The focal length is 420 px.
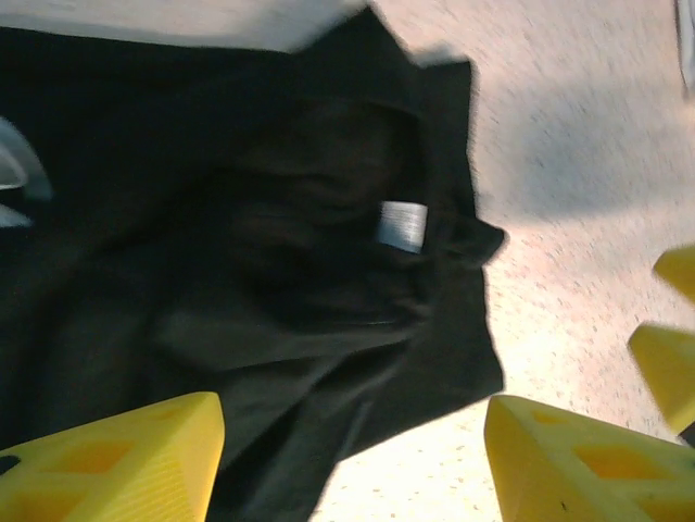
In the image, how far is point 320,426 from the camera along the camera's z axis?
239 millimetres

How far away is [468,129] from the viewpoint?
0.267 metres

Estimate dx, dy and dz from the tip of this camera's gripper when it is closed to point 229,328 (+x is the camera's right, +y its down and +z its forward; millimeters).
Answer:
(-47, -7, 73)

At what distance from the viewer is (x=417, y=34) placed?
0.257 metres

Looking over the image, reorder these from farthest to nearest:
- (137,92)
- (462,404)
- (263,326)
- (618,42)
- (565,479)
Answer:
(618,42) > (462,404) > (137,92) > (263,326) > (565,479)

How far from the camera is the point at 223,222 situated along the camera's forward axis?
174 millimetres

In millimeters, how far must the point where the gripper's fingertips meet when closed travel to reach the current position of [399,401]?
183

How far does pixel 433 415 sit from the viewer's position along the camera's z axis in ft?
0.905

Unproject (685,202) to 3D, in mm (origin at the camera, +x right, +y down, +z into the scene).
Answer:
(297, -50, 366)

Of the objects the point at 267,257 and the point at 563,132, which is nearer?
the point at 267,257

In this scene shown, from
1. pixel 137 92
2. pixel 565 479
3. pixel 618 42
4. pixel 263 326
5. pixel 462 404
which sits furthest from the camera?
pixel 618 42

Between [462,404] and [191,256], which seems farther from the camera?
[462,404]

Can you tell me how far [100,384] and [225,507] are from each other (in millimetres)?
92

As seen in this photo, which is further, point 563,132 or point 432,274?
point 563,132

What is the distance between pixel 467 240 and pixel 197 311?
5.98 inches

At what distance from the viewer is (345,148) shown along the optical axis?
200 millimetres

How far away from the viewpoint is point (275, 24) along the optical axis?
0.225 m

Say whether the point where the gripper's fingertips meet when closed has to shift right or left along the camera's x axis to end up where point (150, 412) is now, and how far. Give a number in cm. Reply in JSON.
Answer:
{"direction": "left", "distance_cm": 3.9}

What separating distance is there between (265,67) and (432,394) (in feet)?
0.699

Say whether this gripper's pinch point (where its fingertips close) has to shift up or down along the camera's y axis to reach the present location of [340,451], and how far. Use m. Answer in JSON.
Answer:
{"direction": "down", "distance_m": 0.079}

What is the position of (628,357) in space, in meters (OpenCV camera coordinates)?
(0.238, 0.082, 0.354)

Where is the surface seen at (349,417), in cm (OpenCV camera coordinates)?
(0.1, 9.3, 25.2)

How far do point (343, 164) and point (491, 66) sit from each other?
0.485ft

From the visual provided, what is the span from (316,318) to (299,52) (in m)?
0.118

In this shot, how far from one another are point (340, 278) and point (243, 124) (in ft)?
0.250

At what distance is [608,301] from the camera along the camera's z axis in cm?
34.0

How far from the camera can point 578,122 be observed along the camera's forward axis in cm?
31.2
